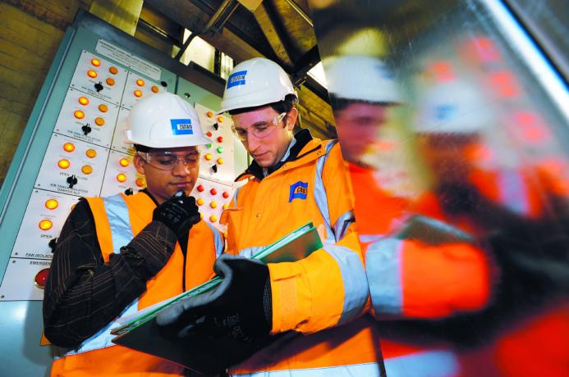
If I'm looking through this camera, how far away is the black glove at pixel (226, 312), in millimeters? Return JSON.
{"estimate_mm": 445}
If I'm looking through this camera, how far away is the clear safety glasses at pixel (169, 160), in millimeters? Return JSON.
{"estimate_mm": 967}
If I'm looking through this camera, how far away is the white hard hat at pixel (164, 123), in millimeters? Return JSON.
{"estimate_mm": 986}
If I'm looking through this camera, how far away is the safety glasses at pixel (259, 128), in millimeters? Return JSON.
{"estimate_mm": 921}
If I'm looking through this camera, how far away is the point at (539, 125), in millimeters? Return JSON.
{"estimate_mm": 254}
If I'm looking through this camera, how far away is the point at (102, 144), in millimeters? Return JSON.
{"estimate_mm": 1089}
